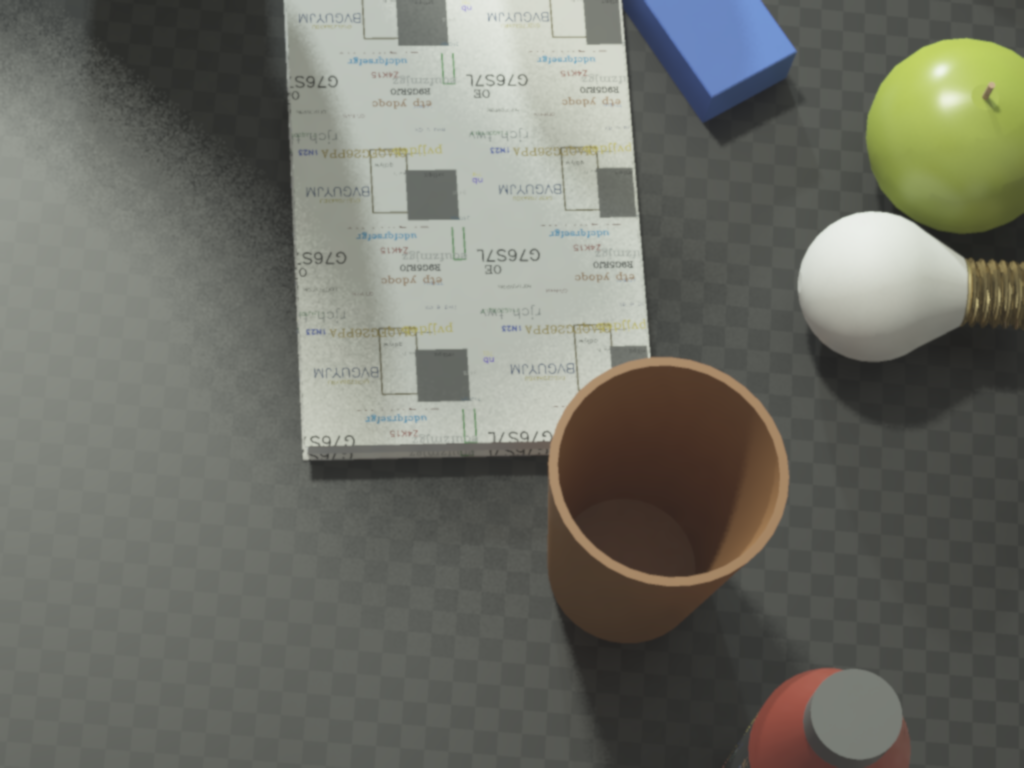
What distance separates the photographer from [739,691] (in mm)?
1191

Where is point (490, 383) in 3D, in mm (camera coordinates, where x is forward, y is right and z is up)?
(1207, -8, 0)

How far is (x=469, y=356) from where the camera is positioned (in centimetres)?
121.0

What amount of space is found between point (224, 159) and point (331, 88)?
0.05 m

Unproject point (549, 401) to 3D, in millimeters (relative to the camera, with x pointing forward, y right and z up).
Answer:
(1207, 14, -6)

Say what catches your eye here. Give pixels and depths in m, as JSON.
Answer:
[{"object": "bulb", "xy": [899, 288], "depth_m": 1.197}]

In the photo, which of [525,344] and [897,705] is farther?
[525,344]

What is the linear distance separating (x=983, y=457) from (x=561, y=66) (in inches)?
8.58

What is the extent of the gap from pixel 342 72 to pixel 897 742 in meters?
0.34

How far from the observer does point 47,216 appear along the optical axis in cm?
122.8

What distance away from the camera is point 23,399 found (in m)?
1.20

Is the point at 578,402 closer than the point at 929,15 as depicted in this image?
Yes

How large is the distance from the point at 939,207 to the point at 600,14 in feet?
0.50

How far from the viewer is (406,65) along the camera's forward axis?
1.25m

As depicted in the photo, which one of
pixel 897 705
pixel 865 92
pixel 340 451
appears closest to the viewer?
pixel 897 705

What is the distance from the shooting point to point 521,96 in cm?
125.0

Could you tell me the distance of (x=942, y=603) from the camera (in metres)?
1.21

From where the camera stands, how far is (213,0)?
126.8cm
